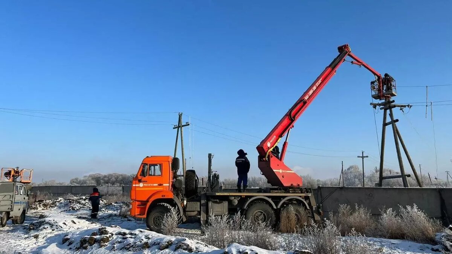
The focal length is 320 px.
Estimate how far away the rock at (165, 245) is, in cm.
712.5
